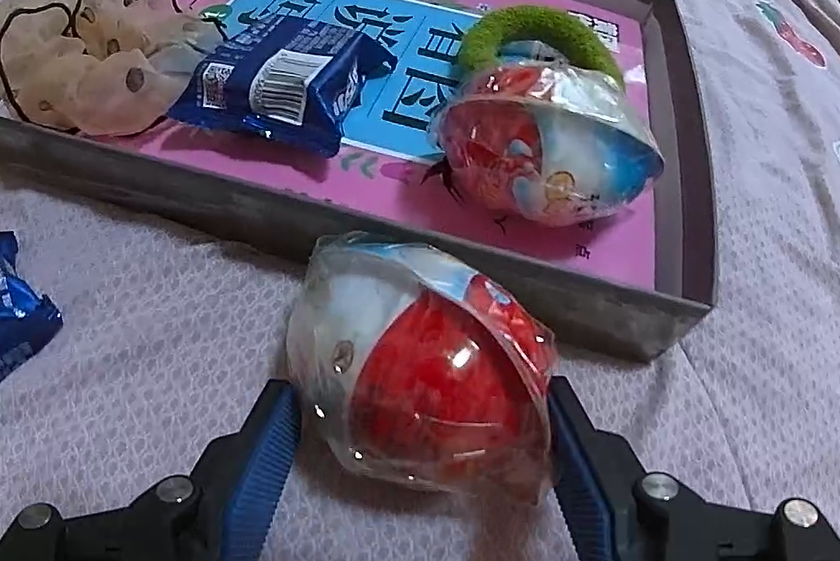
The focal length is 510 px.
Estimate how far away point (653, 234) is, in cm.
16.9
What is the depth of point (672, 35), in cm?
21.9
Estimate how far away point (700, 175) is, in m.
0.158
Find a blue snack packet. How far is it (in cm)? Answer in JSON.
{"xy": [285, 78], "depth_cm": 16.1}
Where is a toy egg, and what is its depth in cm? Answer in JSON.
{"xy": [418, 368], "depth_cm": 9.1}
